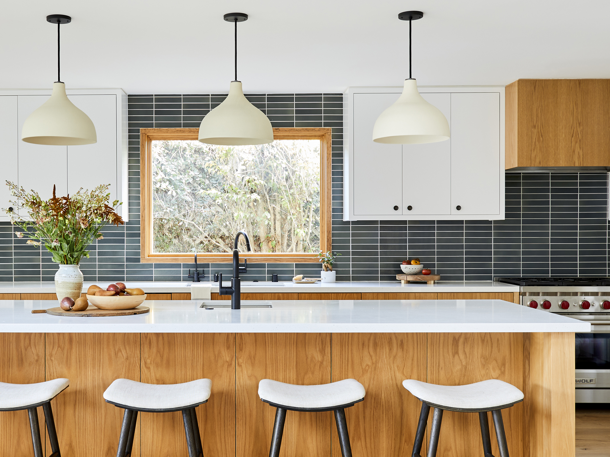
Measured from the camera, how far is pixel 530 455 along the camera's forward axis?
283 centimetres

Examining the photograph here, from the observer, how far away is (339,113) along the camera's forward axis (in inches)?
187

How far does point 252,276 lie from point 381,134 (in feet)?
7.34

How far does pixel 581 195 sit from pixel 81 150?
3.85 metres

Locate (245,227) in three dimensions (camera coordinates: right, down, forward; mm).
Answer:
(-477, -6, 4785)

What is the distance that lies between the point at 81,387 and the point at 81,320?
440mm

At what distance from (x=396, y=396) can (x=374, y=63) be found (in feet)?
6.97

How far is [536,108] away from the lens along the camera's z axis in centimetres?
439

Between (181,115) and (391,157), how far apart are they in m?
1.63

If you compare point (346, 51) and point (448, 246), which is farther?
point (448, 246)

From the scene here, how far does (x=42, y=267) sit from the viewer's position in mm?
4592

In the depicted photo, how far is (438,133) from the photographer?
2723 millimetres

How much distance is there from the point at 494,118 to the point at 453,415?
243 cm

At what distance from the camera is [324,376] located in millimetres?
2802

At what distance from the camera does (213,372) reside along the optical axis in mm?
2755

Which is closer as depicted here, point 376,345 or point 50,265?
point 376,345

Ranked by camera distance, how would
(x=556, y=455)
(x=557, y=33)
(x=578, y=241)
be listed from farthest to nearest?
(x=578, y=241), (x=557, y=33), (x=556, y=455)

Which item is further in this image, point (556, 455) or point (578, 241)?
point (578, 241)

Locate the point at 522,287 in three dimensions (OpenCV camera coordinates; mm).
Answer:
(1483, 404, 4328)

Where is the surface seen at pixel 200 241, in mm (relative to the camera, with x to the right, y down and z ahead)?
(-827, 101, 4746)

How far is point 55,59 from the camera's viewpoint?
3636 mm

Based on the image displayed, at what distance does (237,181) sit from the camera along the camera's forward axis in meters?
4.76

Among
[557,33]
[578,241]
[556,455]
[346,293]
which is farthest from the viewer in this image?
[578,241]
